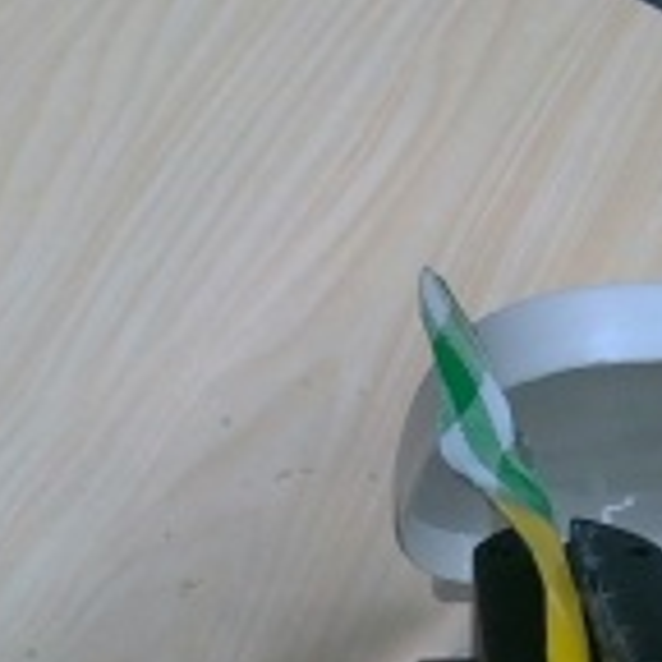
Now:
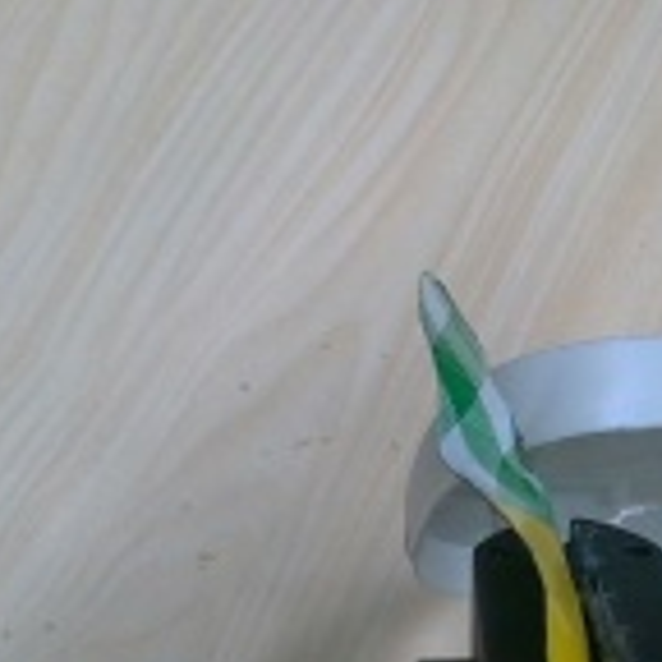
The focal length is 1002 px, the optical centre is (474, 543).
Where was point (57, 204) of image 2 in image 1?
[44, 250]
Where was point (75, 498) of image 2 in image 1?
[59, 528]
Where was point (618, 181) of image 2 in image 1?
[582, 231]
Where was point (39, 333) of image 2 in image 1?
[25, 370]
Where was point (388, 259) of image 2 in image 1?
[365, 302]
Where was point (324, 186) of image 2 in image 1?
[302, 235]
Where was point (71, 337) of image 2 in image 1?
[56, 375]
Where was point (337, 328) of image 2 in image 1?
[317, 366]
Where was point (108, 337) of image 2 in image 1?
[92, 375]
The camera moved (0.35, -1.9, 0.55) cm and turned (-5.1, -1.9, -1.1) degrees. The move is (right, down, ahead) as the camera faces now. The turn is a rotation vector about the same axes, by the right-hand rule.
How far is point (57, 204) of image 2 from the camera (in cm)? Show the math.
In image 1: (44, 250)
Lens distortion: small
With the camera's turn undone = (44, 250) rotated by (5.1, 1.9, 1.1) degrees = (77, 147)
Shift in y = 147 − 204 = -57 px
Pixels from centre = 147 − 543 = -396 px
Depth = (focal length × move down − pixels from centre × move ahead) ÷ shift = (1002 × (-1.9) − (-396) × 0.55) ÷ (-57) = (-1903.8 − (-217.8)) ÷ (-57) = -1686 ÷ (-57) = 29.6 cm
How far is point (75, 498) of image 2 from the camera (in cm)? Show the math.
In image 1: (59, 528)
Lens distortion: small
With the camera's turn undone = (59, 528) rotated by (5.1, 1.9, 1.1) degrees = (96, 432)
Shift in y = 432 − 498 = -66 px
Pixels from centre = 432 − 543 = -111 px
Depth = (focal length × move down − pixels from centre × move ahead) ÷ shift = (1002 × (-1.9) − (-111) × 0.55) ÷ (-66) = (-1903.8 − (-61.05)) ÷ (-66) = -1842.75 ÷ (-66) = 27.9 cm
